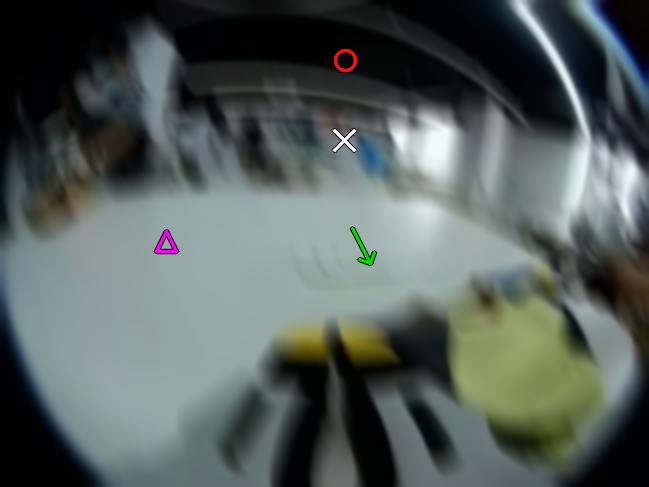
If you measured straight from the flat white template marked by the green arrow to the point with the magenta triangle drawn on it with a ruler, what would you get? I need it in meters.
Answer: 0.34 metres
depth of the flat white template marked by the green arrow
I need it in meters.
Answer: 0.31 metres
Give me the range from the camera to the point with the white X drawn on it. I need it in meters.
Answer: 2.12 metres
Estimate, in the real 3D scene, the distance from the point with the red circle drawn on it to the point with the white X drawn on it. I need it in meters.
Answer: 2.15 metres
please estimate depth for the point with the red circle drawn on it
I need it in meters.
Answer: 2.75 metres
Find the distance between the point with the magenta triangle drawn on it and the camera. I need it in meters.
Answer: 0.29 metres
